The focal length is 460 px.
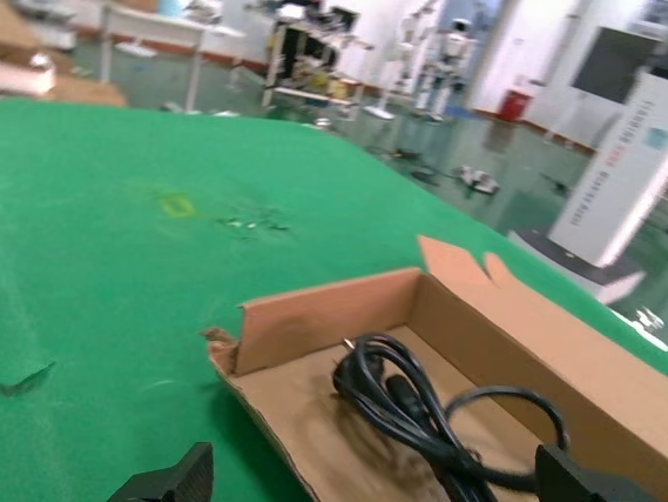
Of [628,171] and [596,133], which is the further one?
[596,133]

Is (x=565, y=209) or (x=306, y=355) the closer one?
(x=306, y=355)

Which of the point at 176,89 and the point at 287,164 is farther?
the point at 176,89

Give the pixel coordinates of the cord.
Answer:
(419,409)

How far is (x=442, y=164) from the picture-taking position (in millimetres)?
4312

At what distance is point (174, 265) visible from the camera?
1.258ft

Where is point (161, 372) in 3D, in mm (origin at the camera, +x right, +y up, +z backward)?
(-106, -75, -282)

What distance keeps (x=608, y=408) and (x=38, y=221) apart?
46.1 centimetres

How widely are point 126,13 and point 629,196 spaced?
311.4cm

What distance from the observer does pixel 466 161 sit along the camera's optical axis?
4631mm

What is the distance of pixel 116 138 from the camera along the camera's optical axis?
576 mm

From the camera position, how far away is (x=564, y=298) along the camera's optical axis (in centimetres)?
54.9

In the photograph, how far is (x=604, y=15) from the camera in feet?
18.467

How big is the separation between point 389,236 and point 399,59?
5459 millimetres

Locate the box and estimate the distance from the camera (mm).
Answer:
(312, 321), 318 mm

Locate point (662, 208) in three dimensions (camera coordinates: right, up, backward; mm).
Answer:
(3340, 429, -4598)

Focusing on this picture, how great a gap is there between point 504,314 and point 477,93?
646.3 centimetres

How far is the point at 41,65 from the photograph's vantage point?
158.3 cm

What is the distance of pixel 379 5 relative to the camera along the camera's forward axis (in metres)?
5.070
